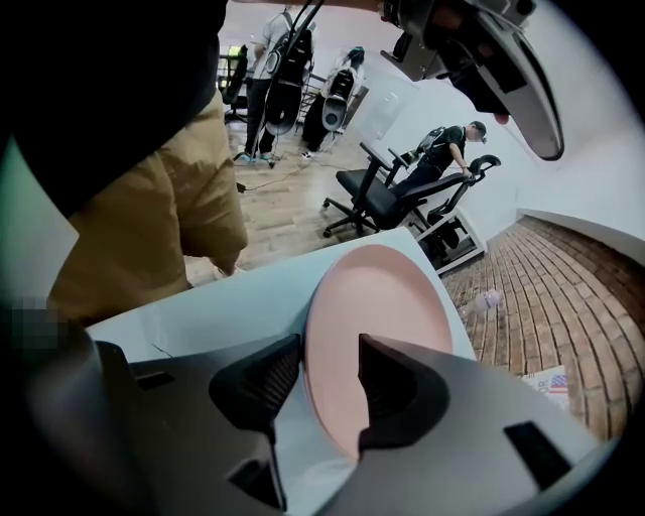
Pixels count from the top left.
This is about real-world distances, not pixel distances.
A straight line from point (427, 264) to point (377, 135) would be 3.932 m long.
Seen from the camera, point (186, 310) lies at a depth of 0.125 m.
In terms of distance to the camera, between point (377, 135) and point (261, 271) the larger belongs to point (377, 135).
